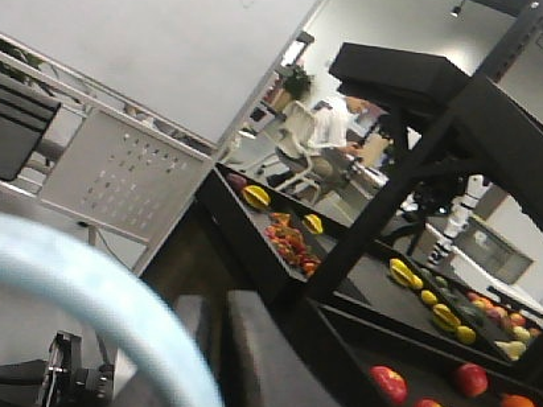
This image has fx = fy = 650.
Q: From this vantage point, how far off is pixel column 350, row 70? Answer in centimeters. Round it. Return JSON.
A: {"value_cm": 186}
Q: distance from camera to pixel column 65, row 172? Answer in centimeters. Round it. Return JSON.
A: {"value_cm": 199}
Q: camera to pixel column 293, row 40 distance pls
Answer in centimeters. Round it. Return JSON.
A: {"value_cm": 206}
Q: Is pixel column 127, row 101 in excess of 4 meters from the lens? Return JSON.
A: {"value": false}
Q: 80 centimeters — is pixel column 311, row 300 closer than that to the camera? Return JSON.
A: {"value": false}
